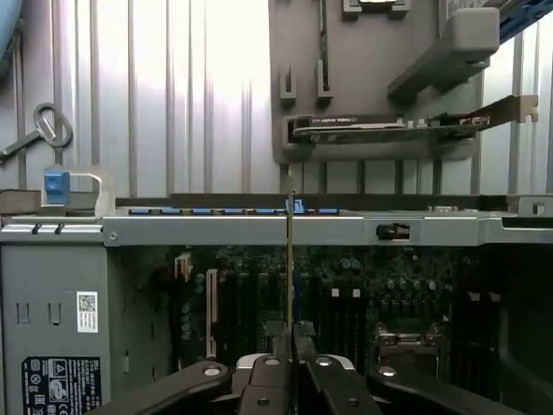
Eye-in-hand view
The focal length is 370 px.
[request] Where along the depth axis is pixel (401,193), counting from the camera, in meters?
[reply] About 0.375 meters from the camera.
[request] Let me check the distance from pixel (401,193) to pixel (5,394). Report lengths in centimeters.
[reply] That's roughly 35.7 centimeters.
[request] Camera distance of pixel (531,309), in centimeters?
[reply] It's roughly 32.9 centimeters from the lens.
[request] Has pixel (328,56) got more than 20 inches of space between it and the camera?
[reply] No
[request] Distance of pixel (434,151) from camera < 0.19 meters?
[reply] No
